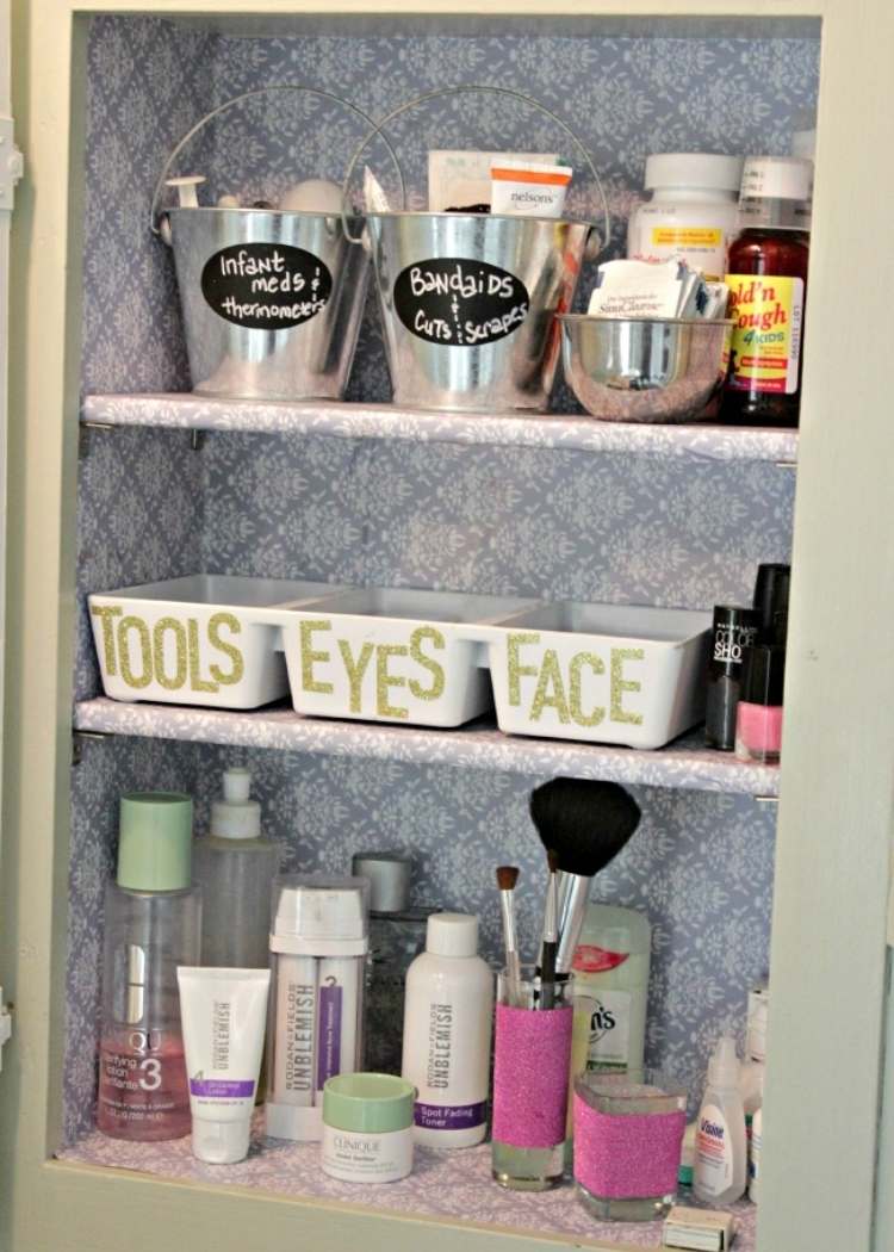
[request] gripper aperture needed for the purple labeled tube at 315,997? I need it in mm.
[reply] ~48 millimetres
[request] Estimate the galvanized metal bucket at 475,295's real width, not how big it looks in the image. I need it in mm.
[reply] ~97 millimetres
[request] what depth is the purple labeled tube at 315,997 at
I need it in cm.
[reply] ~161.8 centimetres
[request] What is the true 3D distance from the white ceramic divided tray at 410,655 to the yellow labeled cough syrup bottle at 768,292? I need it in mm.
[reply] ~252 millimetres
